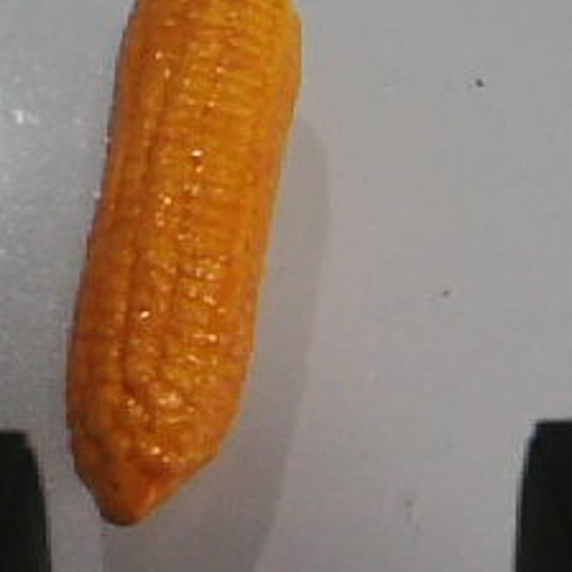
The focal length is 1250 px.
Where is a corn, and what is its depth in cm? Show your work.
Position in the image: (205, 82)
Endpoints: (94, 228), (265, 258)
Size in the image = sqrt((265 - 94)**2 + (258 - 228)**2) = 174 px
Physical size ~ 3.8 cm
Depth = focal length * physical size / size in the image = 1250 * 3.8 / 174 = 27.3 cm
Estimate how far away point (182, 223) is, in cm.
26.6
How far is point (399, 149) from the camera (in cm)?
32.8
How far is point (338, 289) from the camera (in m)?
0.306
